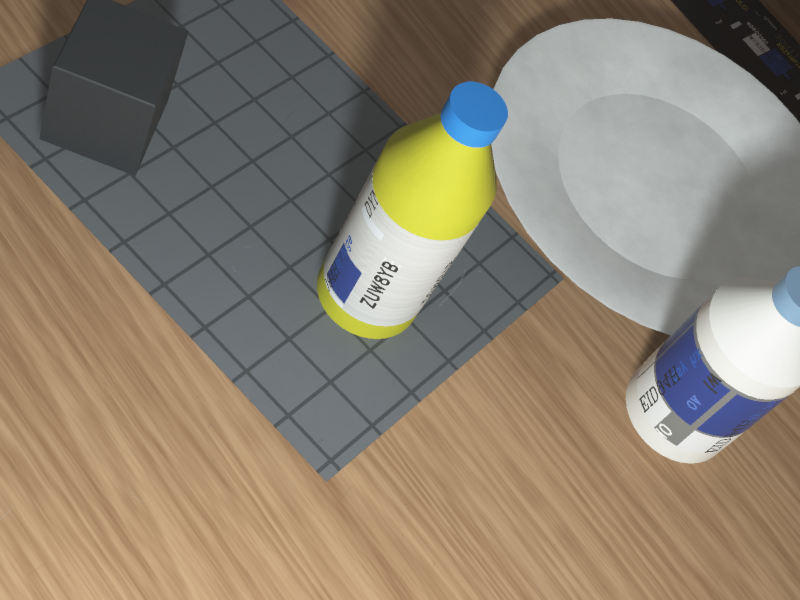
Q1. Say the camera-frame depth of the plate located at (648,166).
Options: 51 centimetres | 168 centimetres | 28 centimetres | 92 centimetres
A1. 92 centimetres

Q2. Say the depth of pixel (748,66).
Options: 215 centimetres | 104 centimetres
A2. 215 centimetres

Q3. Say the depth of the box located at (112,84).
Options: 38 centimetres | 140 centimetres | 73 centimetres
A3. 73 centimetres

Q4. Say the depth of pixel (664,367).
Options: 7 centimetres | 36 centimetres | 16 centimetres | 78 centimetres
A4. 78 centimetres

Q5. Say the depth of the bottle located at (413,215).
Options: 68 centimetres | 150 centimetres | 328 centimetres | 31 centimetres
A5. 68 centimetres

